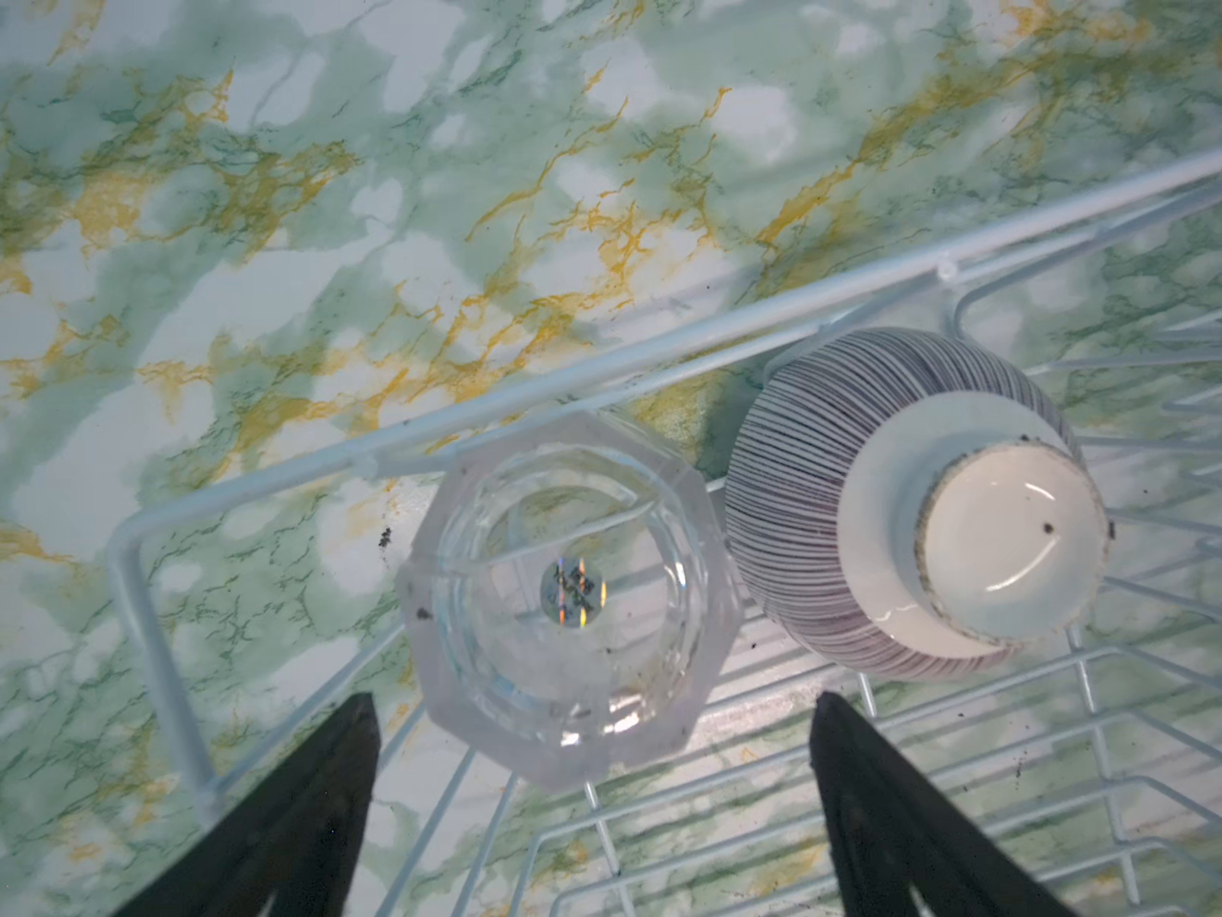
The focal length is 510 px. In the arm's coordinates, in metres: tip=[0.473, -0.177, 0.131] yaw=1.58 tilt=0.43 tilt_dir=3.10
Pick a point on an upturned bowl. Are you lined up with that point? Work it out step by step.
Upturned bowl: pixel (913, 509)
Spot straight below the gripper: (586, 699)
Error right in the picture ~ 0.084 m
Error up in the picture ~ 0.029 m
Picture right, in the arm's axes = (cos(yaw), sin(yaw)) = (cos(1.58), sin(1.58)) = (-0.009, 1.000)
Picture up, in the arm's axes = (-sin(yaw), cos(yaw)) = (-1.000, -0.009)
Move = error right * picture right + error up * picture up = 0.084 * (-0.009, 1.000) + 0.029 * (-1.000, -0.009) = (-0.030, 0.084) m
New position = tip + move = (0.473, -0.177) + (-0.030, 0.084) = (0.443, -0.093) m
Distance to move = sqrt((-0.030)**2 + 0.084**2) = 0.089 m
Lined up (within 0.02 m)? 0.089 >= 0.02, so no
